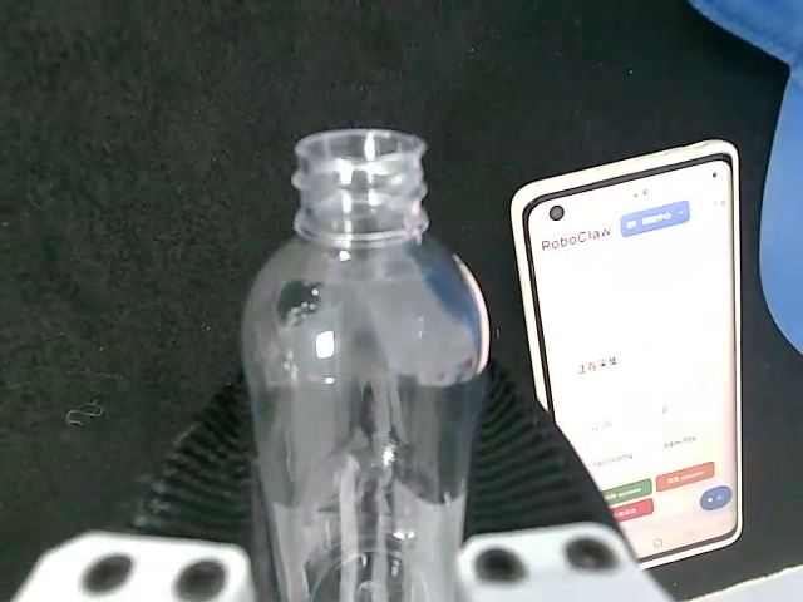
- Does the phone measure wider than 20 centimeters across?
- nope
